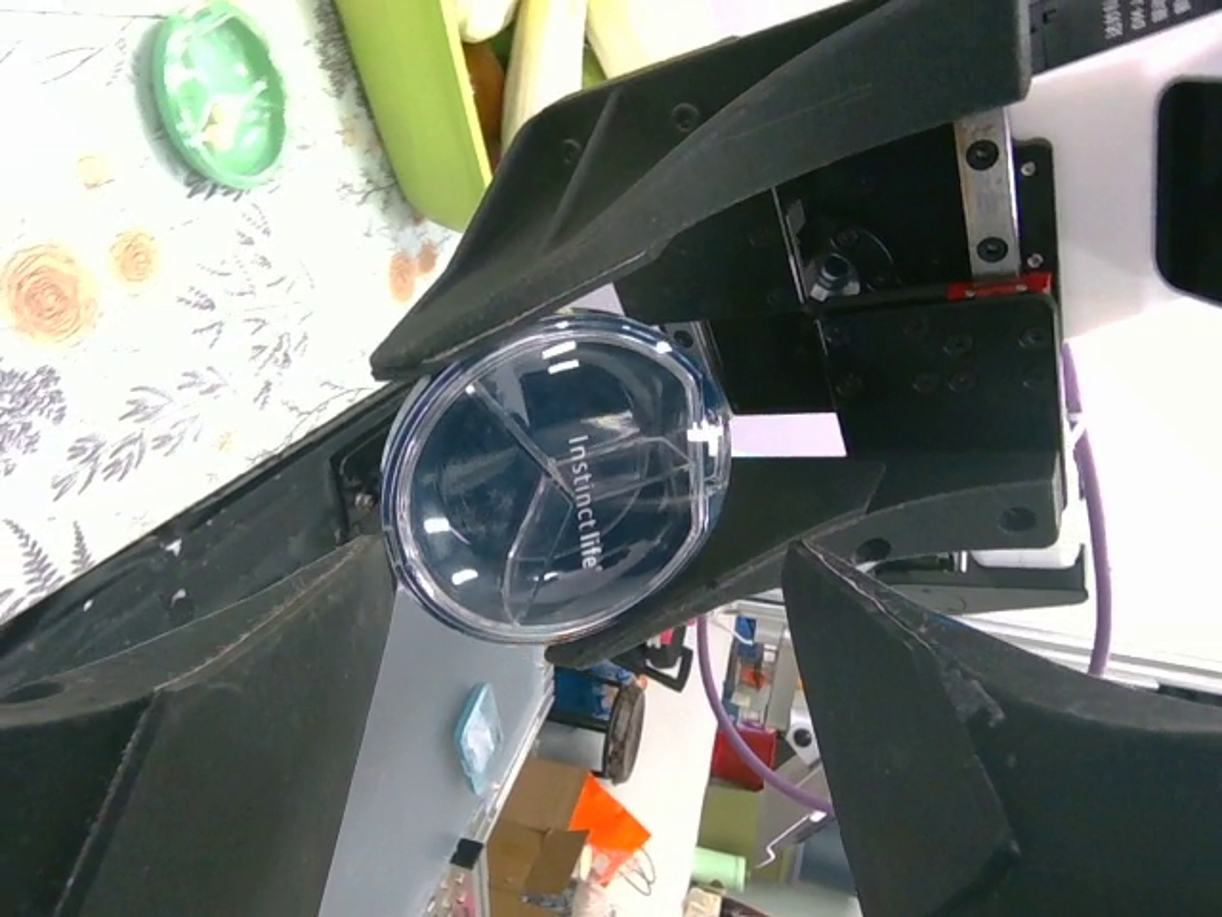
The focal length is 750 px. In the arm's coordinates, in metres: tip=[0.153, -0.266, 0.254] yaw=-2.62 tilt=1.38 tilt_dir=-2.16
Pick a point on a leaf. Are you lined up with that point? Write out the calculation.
Leaf: pixel (41, 572)
Spot straight below the gripper: (521, 548)
Error right in the picture ≈ 0.066 m (as if seen from straight overhead; perspective puts the point's pixel left of the landing spot)
Error up in the picture ≈ -0.076 m
Picture right, in the arm's axes = (cos(yaw), sin(yaw)) = (cos(-2.62), sin(-2.62)) = (-0.867, -0.498)
Picture up, in the arm's axes = (-sin(yaw), cos(yaw)) = (0.498, -0.867)
Move = error right × picture right + error up × picture up = 0.066 × (-0.867, -0.498) + (-0.076) × (0.498, -0.867) = (-0.095, 0.033) m
New position = tip + move = (0.153, -0.266) + (-0.095, 0.033) = (0.058, -0.233) m
Distance to move = √((-0.095)² + 0.033²) = 0.101 m
Lined up (within 0.02 m)? 0.101 ≥ 0.02, so no
